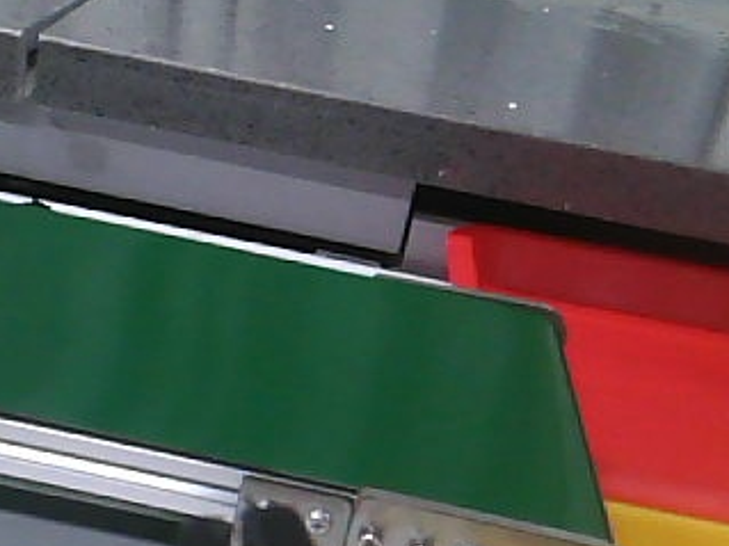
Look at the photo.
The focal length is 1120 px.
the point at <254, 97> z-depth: 60.3 centimeters.
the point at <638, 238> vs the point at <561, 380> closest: The point at <561, 380>.
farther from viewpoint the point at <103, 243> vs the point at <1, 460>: The point at <103, 243>.
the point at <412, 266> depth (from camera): 65.9 centimeters.
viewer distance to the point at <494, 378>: 40.6 centimeters.
